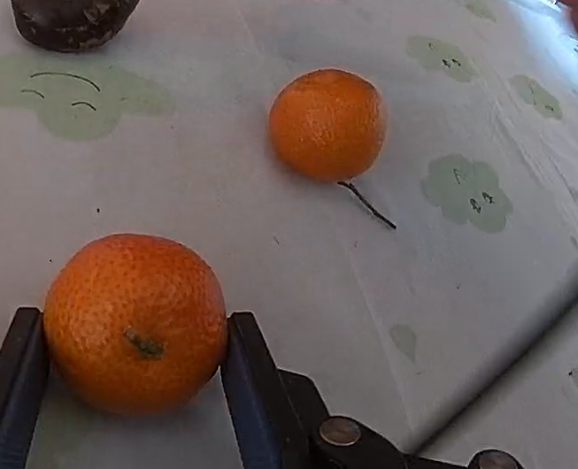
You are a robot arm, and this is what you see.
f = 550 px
the spot at pixel (490, 146) further than 5.2 in from cam
Reply YES or NO. -> YES
Q: distance between the spot at pixel (373, 390) and the spot at pixel (540, 240)? Roughly is fine. Answer in a sentence. -> A straight line from the spot at pixel (373, 390) to the spot at pixel (540, 240) would be 6 in long.
From where the camera is, is the spot at pixel (540, 240) the more distant one compared to the spot at pixel (301, 198)? Reply YES or NO. -> YES
I need the depth offset of the spot at pixel (568, 34) relative to the spot at pixel (373, 390), please. Roughly is fine. Answer in a sentence. -> The offset in depth of the spot at pixel (568, 34) relative to the spot at pixel (373, 390) is 17 in.
Determine the distance from the spot at pixel (301, 198) to the spot at pixel (568, 34). Roughly is fine. Answer in a sentence. -> The actual distance between the spot at pixel (301, 198) and the spot at pixel (568, 34) is close to 23 in.
How far off is the spot at pixel (178, 28) from whoever took this picture? Roughly is fine. Answer in a sentence. -> The distance between the lens and the spot at pixel (178, 28) is 9 in.
How far away does the spot at pixel (577, 122) sit from the point where this was shot? Roughly is fine. Answer in a sentence. -> The distance from the camera to the spot at pixel (577, 122) comes out to 16 in.
What's the spatial distance between the spot at pixel (490, 146) and the spot at pixel (577, 122)? Roughly is fine. Answer in a sentence. -> The direct distance between the spot at pixel (490, 146) and the spot at pixel (577, 122) works out to 7 in.
